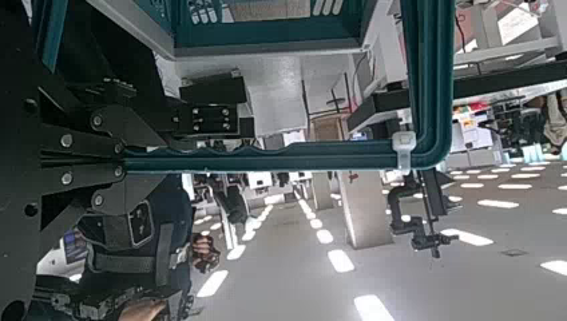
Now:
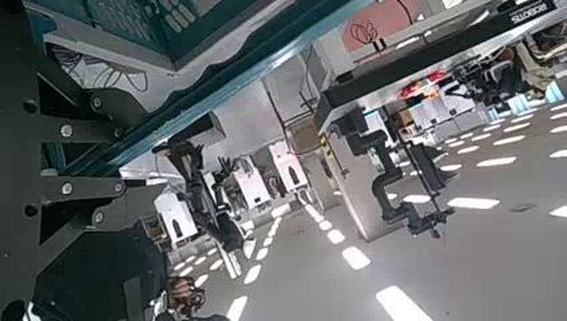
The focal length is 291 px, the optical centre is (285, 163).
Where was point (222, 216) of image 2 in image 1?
[233, 188]
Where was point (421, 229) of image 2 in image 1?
[424, 246]
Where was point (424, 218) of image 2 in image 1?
[429, 236]
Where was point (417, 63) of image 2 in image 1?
[466, 90]
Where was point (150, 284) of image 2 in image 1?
[180, 233]
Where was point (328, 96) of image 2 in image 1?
[375, 100]
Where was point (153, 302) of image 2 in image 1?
[178, 250]
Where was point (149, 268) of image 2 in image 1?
[182, 218]
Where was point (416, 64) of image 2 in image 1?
[464, 91]
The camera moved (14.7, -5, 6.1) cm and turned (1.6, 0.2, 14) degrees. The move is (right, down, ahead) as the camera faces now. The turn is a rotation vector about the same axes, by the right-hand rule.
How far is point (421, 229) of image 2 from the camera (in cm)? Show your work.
Same point in image 1: (424, 246)
Lens distortion: small
With the camera's turn undone = (424, 246) rotated by (-1.6, -0.2, -14) degrees = (441, 218)
Shift in x = 441 - 421 = 20 px
Pixels from centre = 441 - 285 = 156 px
Depth = (focal length · move right - pixels from centre · move ahead) / shift = (291 · 14.7 - 156 · 6.1) / 20 = (4277.7 - 951.6) / 20 = 3326.1 / 20 = 166.3 cm
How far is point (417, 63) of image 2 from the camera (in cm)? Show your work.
Same point in image 1: (466, 90)
Lens distortion: small
With the camera's turn undone = (466, 90) rotated by (-1.6, -0.2, -14) degrees = (441, 58)
Shift in x = 441 - 417 = 24 px
Pixels from centre = 441 - 285 = 156 px
Depth = (focal length · move right - pixels from centre · move ahead) / shift = (291 · 14.7 - 156 · 6.1) / 24 = (4277.7 - 951.6) / 24 = 3326.1 / 24 = 138.6 cm
